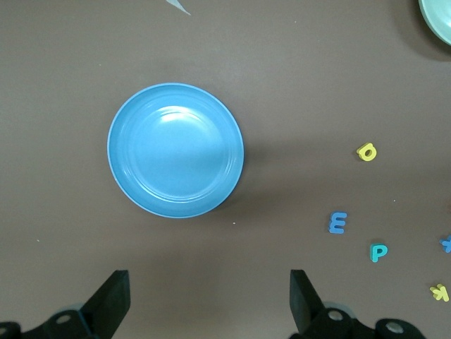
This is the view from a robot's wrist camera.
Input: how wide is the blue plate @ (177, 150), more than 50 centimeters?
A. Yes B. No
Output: B.
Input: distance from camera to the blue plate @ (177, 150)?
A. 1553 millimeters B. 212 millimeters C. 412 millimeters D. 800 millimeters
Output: C.
